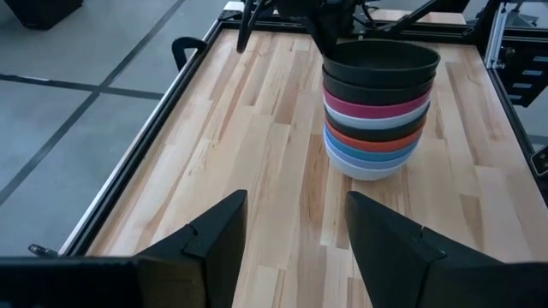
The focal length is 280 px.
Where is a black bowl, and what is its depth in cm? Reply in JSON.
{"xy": [379, 58], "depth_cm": 42.7}
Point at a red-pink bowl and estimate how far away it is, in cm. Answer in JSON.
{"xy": [364, 111], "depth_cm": 35.5}
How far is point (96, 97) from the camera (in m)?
2.074
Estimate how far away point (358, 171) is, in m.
0.421
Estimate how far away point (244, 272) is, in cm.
40.8
